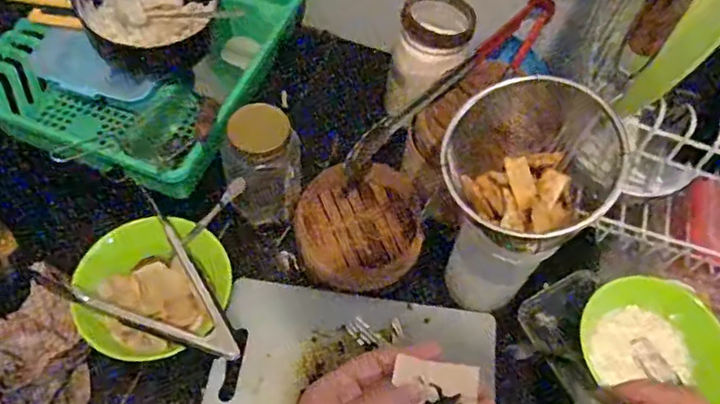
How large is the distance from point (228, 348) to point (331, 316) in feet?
0.445

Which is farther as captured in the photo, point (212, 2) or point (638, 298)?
point (212, 2)

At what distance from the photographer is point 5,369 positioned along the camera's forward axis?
0.581m

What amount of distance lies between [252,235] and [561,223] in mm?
332

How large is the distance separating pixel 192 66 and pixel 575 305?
0.562 m

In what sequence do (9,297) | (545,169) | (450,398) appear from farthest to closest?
(9,297) > (545,169) > (450,398)

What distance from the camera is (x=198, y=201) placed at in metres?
0.664

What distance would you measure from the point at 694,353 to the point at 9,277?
2.351 feet

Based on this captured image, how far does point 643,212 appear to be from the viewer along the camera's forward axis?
707 mm

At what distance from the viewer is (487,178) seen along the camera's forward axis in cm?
52.7

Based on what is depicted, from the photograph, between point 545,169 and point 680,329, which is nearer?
point 545,169

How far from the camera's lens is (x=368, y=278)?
67.7cm

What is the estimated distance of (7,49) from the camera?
2.464 feet

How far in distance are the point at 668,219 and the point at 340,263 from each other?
15.54 inches

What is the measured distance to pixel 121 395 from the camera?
1.939ft

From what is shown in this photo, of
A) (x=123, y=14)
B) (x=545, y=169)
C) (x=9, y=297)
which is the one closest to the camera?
(x=545, y=169)

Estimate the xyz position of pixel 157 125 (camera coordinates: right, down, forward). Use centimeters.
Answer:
(-25.4, -9.7, 74.5)

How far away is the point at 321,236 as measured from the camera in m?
0.680

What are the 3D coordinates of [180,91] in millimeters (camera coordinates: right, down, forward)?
(-233, -143, 772)

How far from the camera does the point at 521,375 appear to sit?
636 millimetres

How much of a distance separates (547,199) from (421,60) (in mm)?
270

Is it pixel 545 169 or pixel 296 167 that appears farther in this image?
pixel 296 167

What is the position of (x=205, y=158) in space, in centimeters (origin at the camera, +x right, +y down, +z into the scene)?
(-17.4, -4.9, 67.0)
